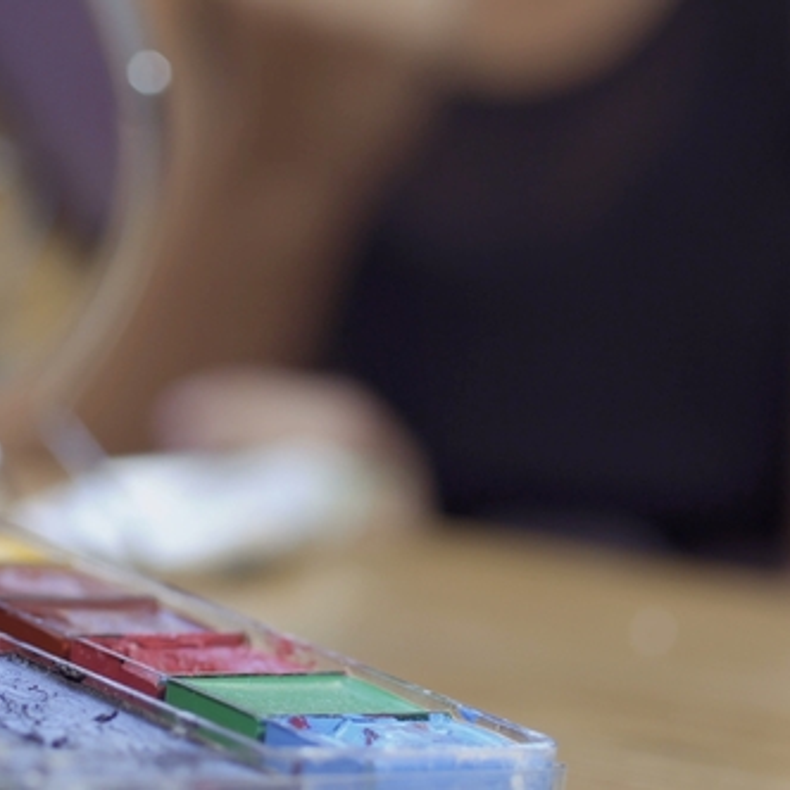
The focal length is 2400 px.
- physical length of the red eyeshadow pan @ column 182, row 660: 2.7 centimetres
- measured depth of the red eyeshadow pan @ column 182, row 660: 26.8 centimetres
